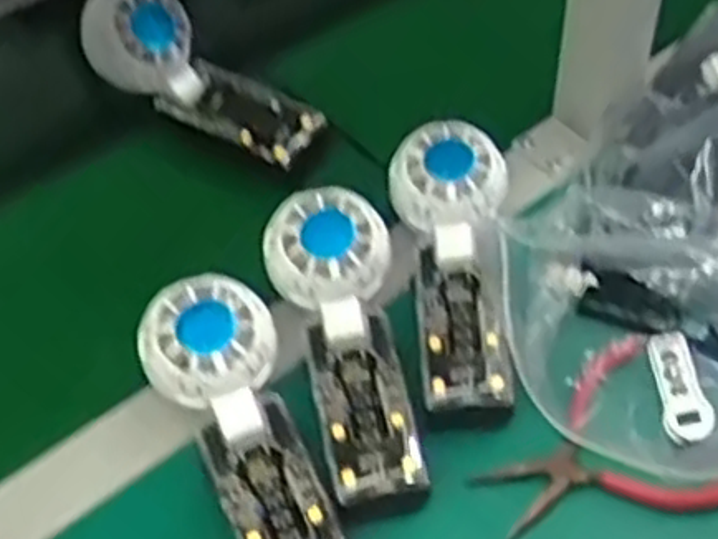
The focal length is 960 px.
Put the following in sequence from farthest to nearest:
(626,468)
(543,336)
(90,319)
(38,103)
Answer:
(38,103) → (90,319) → (543,336) → (626,468)

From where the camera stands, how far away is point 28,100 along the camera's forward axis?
82.8cm

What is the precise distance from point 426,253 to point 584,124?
0.507 ft

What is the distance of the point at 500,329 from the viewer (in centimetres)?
47.3

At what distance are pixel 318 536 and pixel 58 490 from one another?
143 millimetres

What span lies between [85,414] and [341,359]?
22.8cm

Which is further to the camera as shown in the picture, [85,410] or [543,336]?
[85,410]

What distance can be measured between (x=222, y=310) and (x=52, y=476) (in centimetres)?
12.1

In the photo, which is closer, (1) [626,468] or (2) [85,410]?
(1) [626,468]

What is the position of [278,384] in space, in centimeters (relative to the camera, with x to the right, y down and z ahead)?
(-3.9, 5.7, 46.8)

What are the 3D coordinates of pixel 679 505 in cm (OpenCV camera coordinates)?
(14.9, 11.0, 43.2)

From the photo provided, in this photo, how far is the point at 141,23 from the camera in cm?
58.8

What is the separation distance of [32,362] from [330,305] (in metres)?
0.229

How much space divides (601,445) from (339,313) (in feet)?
0.474

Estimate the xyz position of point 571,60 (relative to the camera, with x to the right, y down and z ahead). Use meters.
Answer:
(0.129, -0.125, 0.590)

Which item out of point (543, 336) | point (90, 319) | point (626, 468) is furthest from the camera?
point (90, 319)

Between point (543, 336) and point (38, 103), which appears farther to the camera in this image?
point (38, 103)

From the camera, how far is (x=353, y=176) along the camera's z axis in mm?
606

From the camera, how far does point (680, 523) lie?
0.431 meters

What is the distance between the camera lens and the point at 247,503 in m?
0.422

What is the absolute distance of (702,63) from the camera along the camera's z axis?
0.604 meters

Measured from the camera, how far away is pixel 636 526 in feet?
1.418

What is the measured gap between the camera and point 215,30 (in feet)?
3.422
